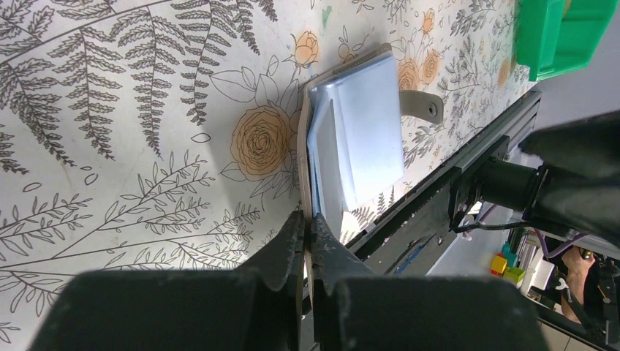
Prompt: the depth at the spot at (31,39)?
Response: The depth is 9.6cm.

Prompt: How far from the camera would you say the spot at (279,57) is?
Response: Around 16.2cm.

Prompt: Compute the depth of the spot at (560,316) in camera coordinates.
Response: It's about 121.5cm away.

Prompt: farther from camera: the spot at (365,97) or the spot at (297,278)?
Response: The spot at (365,97).

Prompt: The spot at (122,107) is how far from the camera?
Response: Its depth is about 11.8cm.

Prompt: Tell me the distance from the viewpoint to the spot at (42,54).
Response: I'd estimate 9.8cm.

